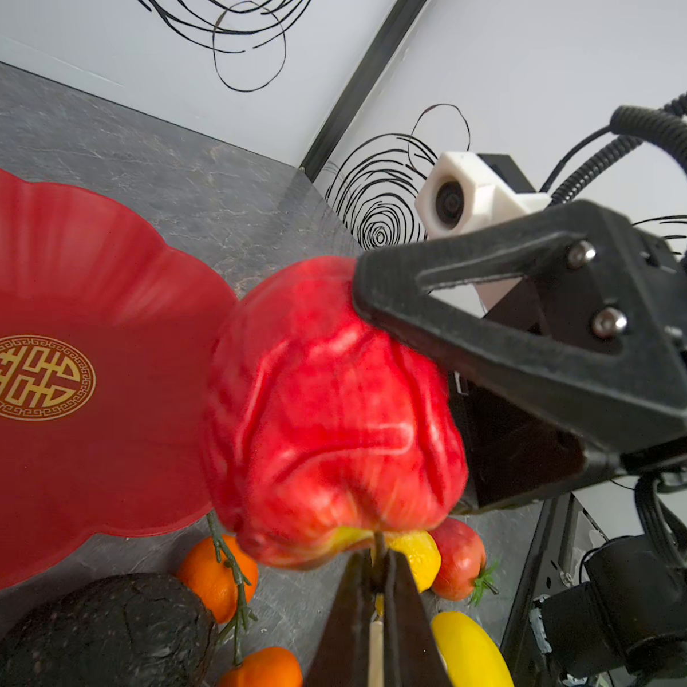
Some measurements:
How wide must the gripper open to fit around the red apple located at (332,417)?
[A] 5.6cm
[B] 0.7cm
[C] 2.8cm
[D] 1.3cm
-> A
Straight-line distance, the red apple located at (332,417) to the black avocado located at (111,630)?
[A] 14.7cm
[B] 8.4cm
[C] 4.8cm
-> A
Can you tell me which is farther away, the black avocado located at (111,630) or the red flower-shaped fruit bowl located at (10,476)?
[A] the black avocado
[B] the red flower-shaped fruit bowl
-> B
